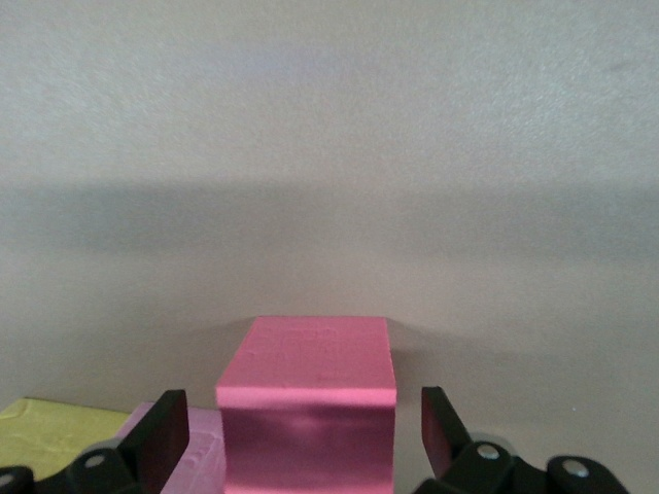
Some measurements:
Prompt: What distance along the pointing axis separates the jaws from the yellow block @ 44,434? Answer in a sentence.
Response: Projected onto the approach axis, the distance from the fingertips to the yellow block @ 44,434 comes to 0.7 inches.

Prompt: Work out how much the end effector should move sideways and vertically to point at the pink block @ 307,385. Answer in a sentence.
Response: To face the pink block @ 307,385 head-on, the hand should translate 0.1 inches to the right and 0.8 inches up.

Prompt: Which side would I find the yellow block @ 44,434 on relative to my fingers, left or right? Answer in a sentence.
Response: In this image, the yellow block @ 44,434 sits on the gripper's left.

Prompt: In the eye-in-hand camera, how far vertically is the yellow block @ 44,434 from the gripper's approach line? Answer in a sentence.
Response: In the wrist camera image, the vertical offset of the yellow block @ 44,434 from the gripper's pointing line is 1.1 inches down.

